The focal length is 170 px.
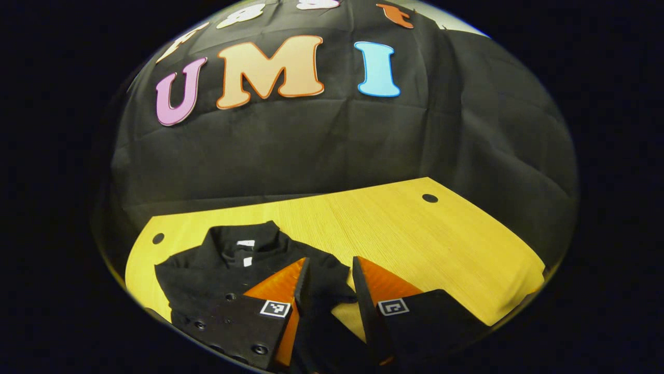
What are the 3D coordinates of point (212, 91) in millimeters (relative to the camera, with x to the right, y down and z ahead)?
(-401, -369, 340)

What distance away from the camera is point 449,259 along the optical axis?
0.733 ft

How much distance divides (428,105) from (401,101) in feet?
0.457

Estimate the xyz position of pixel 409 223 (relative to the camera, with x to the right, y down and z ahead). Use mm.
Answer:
(172, 88, 331)

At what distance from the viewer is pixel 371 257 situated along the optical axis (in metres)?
0.260

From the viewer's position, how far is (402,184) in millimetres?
500

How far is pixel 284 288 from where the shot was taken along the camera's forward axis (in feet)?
0.290

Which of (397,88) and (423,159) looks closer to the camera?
(397,88)

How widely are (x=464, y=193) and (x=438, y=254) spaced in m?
0.845

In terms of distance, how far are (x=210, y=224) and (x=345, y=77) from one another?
654 mm

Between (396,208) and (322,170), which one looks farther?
(322,170)

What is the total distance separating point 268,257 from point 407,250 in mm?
250

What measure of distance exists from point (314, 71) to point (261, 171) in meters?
0.426

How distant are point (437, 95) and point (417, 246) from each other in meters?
0.689

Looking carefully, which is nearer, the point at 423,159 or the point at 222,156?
the point at 222,156

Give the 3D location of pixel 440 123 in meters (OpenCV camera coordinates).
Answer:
(0.492, -0.334, 0.573)

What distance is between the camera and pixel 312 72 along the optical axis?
0.400 meters

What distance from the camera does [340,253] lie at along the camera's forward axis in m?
0.277

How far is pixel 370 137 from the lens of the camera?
57.5cm

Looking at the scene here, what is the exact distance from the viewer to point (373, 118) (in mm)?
533

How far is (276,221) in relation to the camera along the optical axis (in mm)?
371
